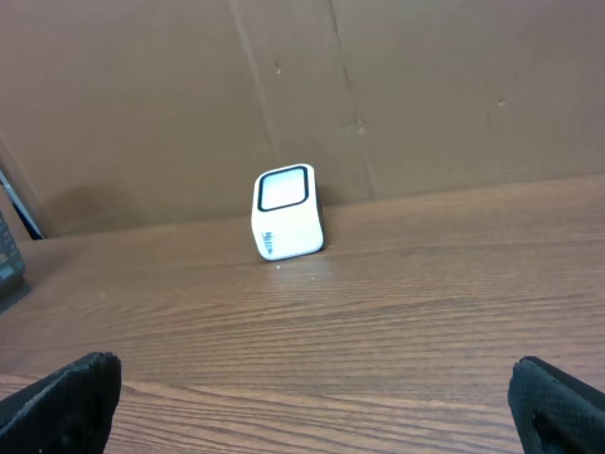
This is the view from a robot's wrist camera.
gap between jaw tips and the small white boxy scanner? [mm] I'd put it at 438 millimetres.
